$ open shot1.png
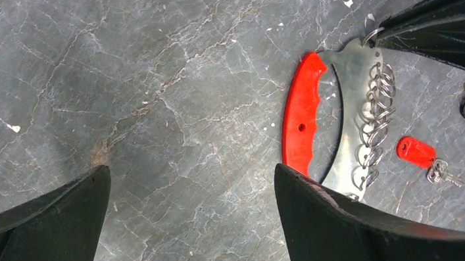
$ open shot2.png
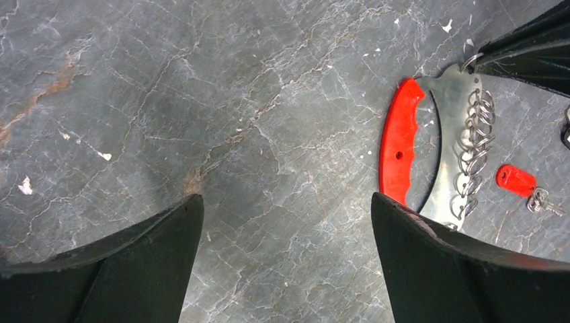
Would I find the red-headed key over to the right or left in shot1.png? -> right
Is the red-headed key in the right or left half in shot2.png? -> right
